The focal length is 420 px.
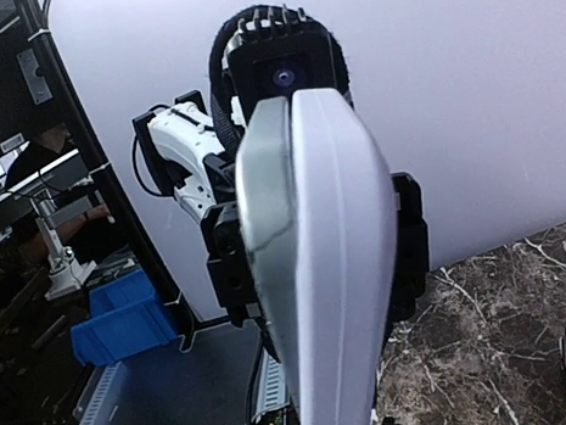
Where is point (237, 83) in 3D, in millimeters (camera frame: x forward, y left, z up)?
(147, 17, 47)

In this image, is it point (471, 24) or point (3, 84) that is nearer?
point (471, 24)

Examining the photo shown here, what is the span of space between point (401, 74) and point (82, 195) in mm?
646

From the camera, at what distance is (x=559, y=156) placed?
633 millimetres

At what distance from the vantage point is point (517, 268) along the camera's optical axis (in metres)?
0.58

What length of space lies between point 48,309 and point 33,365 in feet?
2.81

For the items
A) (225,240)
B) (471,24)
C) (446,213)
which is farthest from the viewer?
(446,213)

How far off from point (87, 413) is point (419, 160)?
74.6cm

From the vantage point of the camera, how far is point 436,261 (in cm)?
71.7

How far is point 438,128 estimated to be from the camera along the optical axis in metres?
0.63

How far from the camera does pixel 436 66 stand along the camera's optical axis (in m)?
0.59

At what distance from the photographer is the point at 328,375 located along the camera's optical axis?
2.56 inches

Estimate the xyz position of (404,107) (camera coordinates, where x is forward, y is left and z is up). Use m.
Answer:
(0.618, -0.188, 0.164)

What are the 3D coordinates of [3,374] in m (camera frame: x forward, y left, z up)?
(2.550, 2.174, -1.198)

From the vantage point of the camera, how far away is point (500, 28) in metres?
0.56

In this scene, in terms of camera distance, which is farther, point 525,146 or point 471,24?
point 525,146

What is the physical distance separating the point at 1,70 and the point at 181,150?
54.5cm

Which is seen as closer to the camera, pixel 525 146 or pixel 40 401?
pixel 525 146

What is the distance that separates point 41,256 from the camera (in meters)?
1.23

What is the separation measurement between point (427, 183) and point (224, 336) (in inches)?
17.62

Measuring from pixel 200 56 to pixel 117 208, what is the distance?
292 mm

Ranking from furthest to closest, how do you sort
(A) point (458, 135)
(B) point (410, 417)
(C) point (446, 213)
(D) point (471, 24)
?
(C) point (446, 213), (A) point (458, 135), (D) point (471, 24), (B) point (410, 417)

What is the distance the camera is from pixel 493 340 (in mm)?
485
